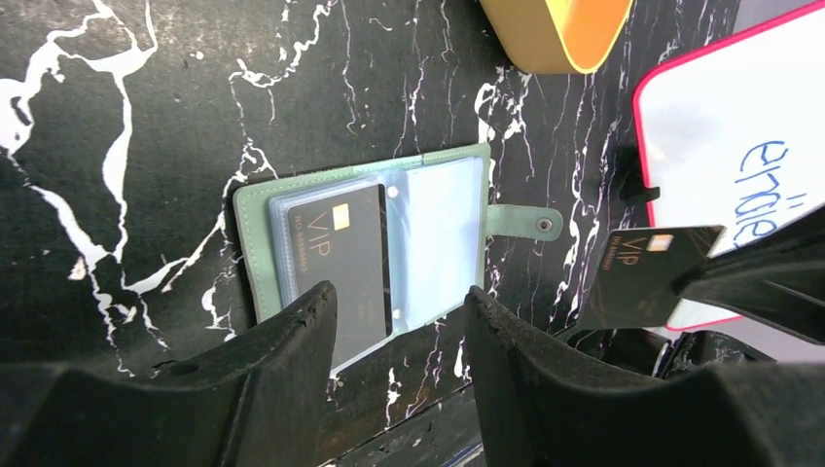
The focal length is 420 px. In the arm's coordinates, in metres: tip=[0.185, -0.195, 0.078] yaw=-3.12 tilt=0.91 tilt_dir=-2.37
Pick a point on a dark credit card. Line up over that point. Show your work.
Dark credit card: at (339, 223)
Spot straight below the gripper: (319, 252)
Offset right in the picture ≈ 0.011 m
Offset up in the picture ≈ 0.011 m
Picture right, in the arm's axes = (cos(yaw), sin(yaw)) = (cos(-3.12), sin(-3.12)) = (-1.000, -0.022)
Picture up, in the arm's axes = (-sin(yaw), cos(yaw)) = (0.022, -1.000)
Move = offset right * picture right + offset up * picture up = 0.011 * (-1.000, -0.022) + 0.011 * (0.022, -1.000) = (-0.011, -0.011) m
Goal = tip + move = (0.185, -0.195) + (-0.011, -0.011) = (0.174, -0.206) m
Distance to move = sqrt((-0.011)^2 + (-0.011)^2) = 0.016 m
Lined up to begin with (within 0.02 m)? 0.016 < 0.02, so yes
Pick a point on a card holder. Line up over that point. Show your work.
Card holder: at (442, 219)
Spot straight below the gripper: (319, 252)
Offset right in the picture ≈ 0.081 m
Offset up in the picture ≈ -0.001 m
Picture right, in the arm's axes = (cos(yaw), sin(yaw)) = (cos(-3.12), sin(-3.12)) = (-1.000, -0.022)
Picture up, in the arm's axes = (-sin(yaw), cos(yaw)) = (0.022, -1.000)
Move = offset right * picture right + offset up * picture up = 0.081 * (-1.000, -0.022) + (-0.001) * (0.022, -1.000) = (-0.081, -0.001) m
Goal = tip + move = (0.185, -0.195) + (-0.081, -0.001) = (0.104, -0.196) m
Distance to move = sqrt((-0.081)^2 + (-0.001)^2) = 0.081 m
Lined up to begin with (within 0.02 m)? 0.081 >= 0.02, so no
